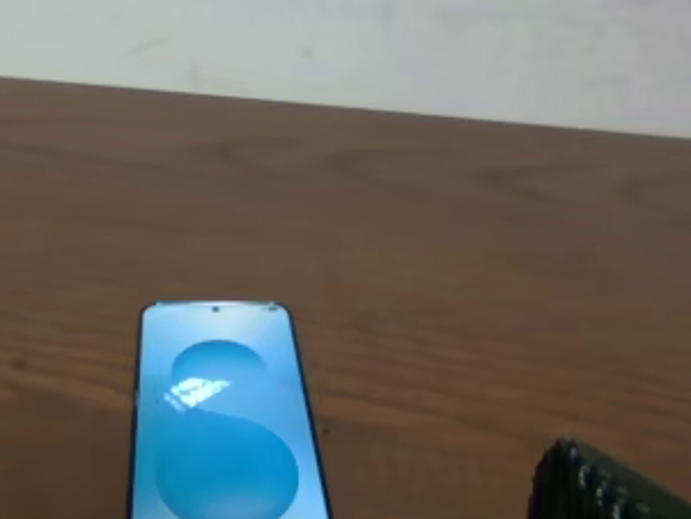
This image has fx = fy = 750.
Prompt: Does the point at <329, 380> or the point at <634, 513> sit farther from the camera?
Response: point at <329, 380>

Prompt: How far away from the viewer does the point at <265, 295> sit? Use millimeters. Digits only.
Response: 393

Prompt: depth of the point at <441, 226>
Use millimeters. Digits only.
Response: 479

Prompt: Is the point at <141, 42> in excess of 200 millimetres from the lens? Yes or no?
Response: yes

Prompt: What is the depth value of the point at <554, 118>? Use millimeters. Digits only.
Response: 635

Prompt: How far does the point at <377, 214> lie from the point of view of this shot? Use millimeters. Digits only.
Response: 478

